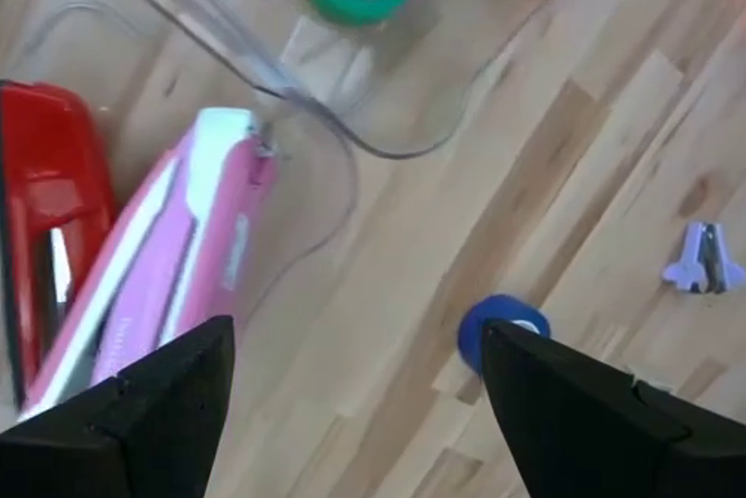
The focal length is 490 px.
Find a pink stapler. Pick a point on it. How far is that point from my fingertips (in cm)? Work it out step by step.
Where the fingertips would meet: pixel (361, 348), depth ≈ 11.0 cm
Pink stapler: pixel (162, 277), depth ≈ 21.0 cm
Ahead = object depth - fingertip depth = 21.0 - 11.0 = 10.0 cm
Right of the fingertips ≈ -7.7 cm
Down from the fingertips ≈ -1.3 cm
Distance = sqrt(ahead^2 + right^2 + down^2) = sqrt(10.0^2 + (-7.7)^2 + (-1.3)^2) = 12.7 cm
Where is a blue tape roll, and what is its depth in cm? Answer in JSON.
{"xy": [501, 307], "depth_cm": 33.6}
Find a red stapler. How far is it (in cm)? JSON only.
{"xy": [53, 195], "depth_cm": 22.3}
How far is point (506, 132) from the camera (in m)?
0.31
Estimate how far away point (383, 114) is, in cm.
29.3
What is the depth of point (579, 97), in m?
0.32
